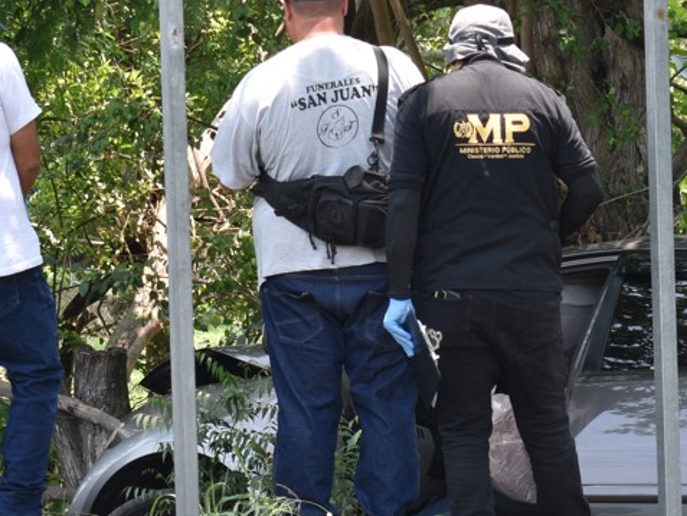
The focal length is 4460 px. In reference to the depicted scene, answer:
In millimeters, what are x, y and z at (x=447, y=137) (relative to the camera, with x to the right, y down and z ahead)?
(311, -360, 13360)

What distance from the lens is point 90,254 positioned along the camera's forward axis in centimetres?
2375

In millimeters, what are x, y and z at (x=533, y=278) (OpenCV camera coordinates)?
(569, 62, 13360)

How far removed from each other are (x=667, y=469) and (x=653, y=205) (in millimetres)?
755

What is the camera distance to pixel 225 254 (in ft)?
74.2

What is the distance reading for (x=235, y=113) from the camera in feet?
46.5

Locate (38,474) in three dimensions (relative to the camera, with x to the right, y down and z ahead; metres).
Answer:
(-1.01, 0.72, 14.74)

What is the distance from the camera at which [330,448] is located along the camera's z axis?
14.1m

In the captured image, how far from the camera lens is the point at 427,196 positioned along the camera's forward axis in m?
13.5

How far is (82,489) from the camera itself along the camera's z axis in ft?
51.1

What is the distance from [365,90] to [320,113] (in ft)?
0.56

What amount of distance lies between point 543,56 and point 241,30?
2.09 m

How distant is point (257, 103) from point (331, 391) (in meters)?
0.94

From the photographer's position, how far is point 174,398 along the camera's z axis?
13068 millimetres

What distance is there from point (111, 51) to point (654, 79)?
1097cm

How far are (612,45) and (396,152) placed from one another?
847 cm

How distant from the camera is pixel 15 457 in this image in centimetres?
1473

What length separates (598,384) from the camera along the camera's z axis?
579 inches
